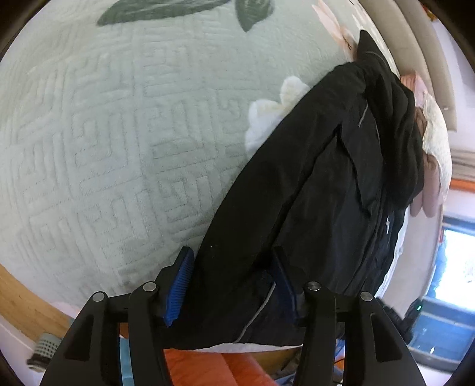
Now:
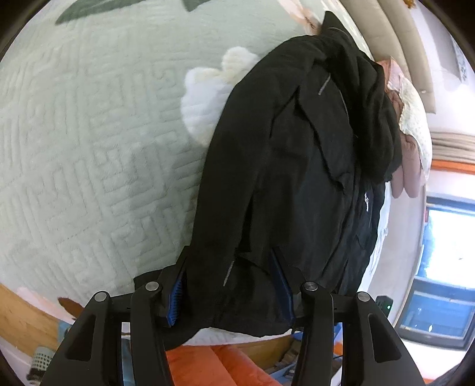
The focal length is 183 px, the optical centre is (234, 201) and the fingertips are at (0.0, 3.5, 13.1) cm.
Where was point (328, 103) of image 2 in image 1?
[365, 133]
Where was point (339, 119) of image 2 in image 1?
[373, 147]
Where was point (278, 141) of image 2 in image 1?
[321, 179]
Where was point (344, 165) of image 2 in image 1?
[373, 193]
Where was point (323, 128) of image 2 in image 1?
[359, 159]
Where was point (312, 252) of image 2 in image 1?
[338, 275]
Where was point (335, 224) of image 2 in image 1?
[360, 249]
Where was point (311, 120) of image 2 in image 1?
[350, 155]
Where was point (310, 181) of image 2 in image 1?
[345, 212]
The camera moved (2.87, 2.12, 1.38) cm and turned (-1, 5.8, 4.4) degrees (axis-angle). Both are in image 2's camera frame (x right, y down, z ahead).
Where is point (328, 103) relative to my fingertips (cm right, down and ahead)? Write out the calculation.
Same point in image 1: (365, 133)
Lens distortion: too large to triangulate
Estimated depth ≈ 19.7 cm
Right of the camera ≈ 12.7 cm
Down from the camera ≈ -13.2 cm
From the fingertips = (right, down, depth) - fingertips = (12.7, -13.2, 19.7) - (0.0, 3.5, 13.1) = (12.7, -16.7, 6.6) cm
If I closed now, would that point be between the fingertips? no
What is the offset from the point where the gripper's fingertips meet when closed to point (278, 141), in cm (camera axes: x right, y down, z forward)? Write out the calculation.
Same point in image 1: (321, 179)
Lens distortion: small
With the camera's turn undone = (321, 179) rotated by (1, -5.8, -4.4) degrees = (298, 171)
Parallax in y = 171 - 141 = 30 px
Pixels from centre = 171 - 201 = -30 px
Depth = (focal length × move down - pixels from centre × move ahead) / parallax = (183 × 2.12 - (-30) × 1.38) / 30 = (387.96 - (-41.4)) / 30 = 429.36 / 30 = 14.3 cm
Right of the camera ≈ 3.7 cm
Down from the camera ≈ -5.0 cm
From the fingertips = (right, down, depth) - fingertips = (3.7, -5.0, 14.3) - (0.0, 3.5, 13.1) = (3.7, -8.5, 1.2) cm
If I closed now, would that point be between the fingertips? no
